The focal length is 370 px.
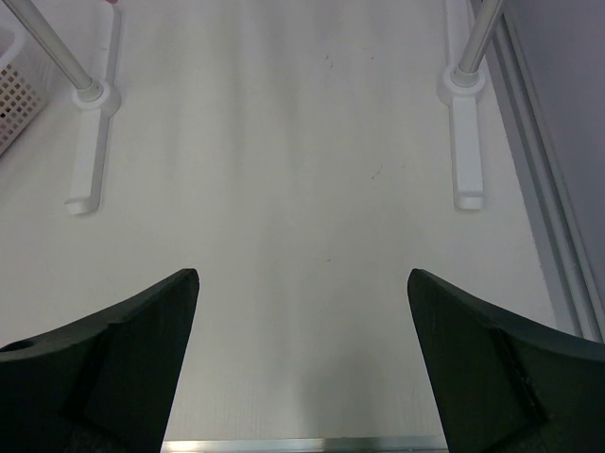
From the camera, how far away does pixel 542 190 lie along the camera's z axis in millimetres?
467

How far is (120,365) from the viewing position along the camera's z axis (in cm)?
8.9

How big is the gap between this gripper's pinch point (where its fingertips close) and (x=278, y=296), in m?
0.284

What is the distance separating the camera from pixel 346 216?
0.455 m

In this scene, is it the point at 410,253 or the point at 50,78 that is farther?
the point at 50,78

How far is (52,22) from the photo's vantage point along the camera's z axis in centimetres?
61.2

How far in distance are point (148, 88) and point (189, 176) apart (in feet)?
0.570

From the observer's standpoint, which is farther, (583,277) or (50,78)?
(50,78)

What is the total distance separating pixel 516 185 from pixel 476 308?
1.381ft

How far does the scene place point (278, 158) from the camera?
0.490 m

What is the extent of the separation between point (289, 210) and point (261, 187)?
1.99 inches

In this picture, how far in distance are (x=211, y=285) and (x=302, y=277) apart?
0.355ft

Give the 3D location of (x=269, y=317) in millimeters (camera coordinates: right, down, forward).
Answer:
(-41, 98, 418)

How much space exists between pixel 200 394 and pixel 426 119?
43.9 cm

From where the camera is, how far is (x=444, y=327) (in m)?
0.113

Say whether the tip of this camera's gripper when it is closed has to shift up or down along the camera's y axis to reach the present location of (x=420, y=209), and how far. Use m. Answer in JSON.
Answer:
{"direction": "up", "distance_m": 0.045}

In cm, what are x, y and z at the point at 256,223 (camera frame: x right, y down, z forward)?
(-6.1, -0.9, 45.9)

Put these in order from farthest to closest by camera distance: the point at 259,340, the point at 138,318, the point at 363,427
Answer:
the point at 259,340
the point at 363,427
the point at 138,318

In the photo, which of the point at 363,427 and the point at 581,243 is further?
the point at 581,243

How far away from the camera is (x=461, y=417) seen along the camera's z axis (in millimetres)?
101

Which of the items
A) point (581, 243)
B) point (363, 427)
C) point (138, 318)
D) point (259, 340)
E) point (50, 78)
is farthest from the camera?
point (50, 78)

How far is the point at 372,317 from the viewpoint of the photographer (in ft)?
1.347

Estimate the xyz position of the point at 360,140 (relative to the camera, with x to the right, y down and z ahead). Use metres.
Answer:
(0.072, -0.120, 0.491)

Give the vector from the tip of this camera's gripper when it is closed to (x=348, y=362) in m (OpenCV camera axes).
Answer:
(0.047, 0.122, 0.246)

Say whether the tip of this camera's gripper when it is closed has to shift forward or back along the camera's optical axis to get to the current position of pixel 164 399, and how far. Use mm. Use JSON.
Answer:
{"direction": "back", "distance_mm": 33}

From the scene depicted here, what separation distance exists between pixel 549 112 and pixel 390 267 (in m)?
0.338

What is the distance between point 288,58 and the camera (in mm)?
551
